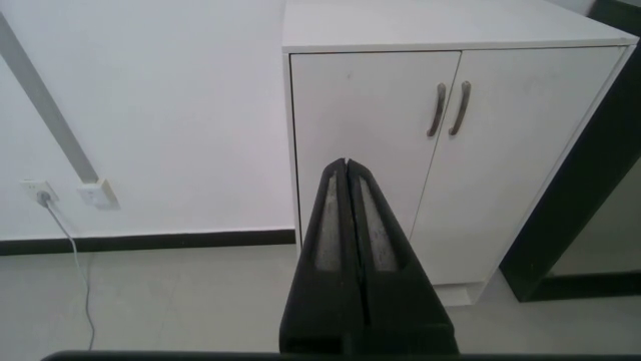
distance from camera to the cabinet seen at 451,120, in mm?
Looks like 493mm.
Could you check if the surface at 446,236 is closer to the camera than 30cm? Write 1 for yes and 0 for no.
0
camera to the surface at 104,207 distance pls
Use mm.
I'd estimate 918mm.
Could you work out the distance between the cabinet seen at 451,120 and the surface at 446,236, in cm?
The distance is about 28.9cm.
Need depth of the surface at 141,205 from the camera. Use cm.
Estimated at 92.3cm.
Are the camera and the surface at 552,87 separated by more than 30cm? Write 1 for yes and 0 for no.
1
